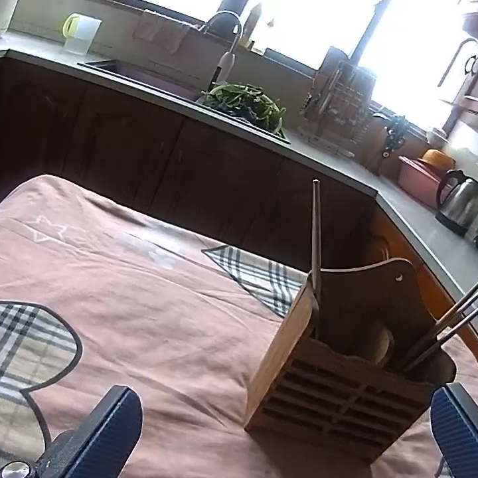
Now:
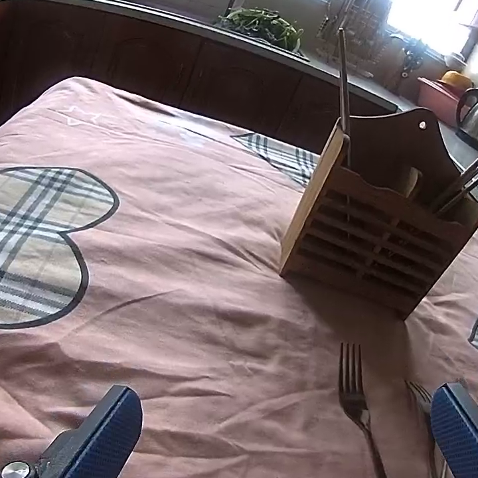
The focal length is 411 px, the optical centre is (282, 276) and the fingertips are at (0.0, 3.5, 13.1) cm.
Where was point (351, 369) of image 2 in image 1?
out of view
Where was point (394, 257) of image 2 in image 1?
[360, 415]
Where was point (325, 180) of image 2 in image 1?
[292, 349]
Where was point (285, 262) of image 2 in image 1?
[251, 417]
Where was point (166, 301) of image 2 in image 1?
[130, 474]
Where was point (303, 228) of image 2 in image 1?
[268, 390]
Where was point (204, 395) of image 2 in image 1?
out of view
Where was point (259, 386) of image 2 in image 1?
out of view
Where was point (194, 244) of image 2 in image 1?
[158, 403]
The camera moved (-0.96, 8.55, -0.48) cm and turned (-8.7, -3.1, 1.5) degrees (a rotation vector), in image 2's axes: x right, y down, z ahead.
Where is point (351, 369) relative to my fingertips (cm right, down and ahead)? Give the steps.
In image 1: out of view, so can't triangulate
Depth ≈ 31.3 cm
Right of the camera ≈ 5.4 cm
Down from the camera ≈ 7.3 cm
From the fingertips = (right, down, depth) - fingertips = (5.4, 7.3, 31.3) - (0.0, 3.5, 13.1) = (5.4, 3.8, 18.2) cm
Would the fingertips close on that exact spot? no
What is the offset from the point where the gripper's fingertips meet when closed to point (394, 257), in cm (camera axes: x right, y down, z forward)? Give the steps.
In image 1: (360, 415)
Lens distortion: too large to triangulate
Depth ≈ 35.9 cm
Right of the camera ≈ 10.0 cm
Down from the camera ≈ -1.7 cm
From the fingertips = (right, down, depth) - fingertips = (10.0, -1.7, 35.9) - (0.0, 3.5, 13.1) = (10.0, -5.2, 22.8) cm
Would the fingertips close on that exact spot? no
